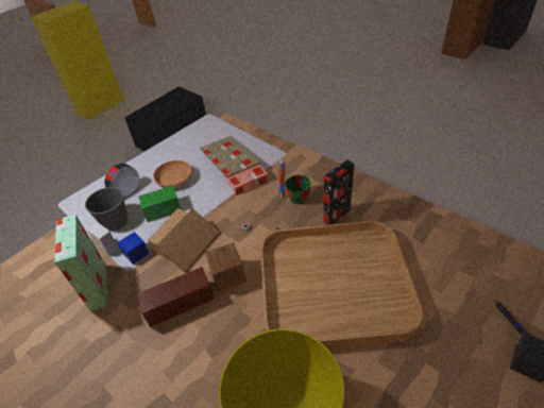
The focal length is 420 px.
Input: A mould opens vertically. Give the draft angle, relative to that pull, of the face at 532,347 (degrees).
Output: 90
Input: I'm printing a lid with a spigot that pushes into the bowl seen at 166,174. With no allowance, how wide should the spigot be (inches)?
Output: 3.9
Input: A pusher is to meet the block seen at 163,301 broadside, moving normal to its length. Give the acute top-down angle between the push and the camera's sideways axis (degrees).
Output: 69
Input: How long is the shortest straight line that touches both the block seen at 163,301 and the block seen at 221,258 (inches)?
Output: 0.5
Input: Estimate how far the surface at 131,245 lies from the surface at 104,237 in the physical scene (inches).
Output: 2.5
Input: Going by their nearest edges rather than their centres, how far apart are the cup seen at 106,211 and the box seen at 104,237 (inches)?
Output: 0.6
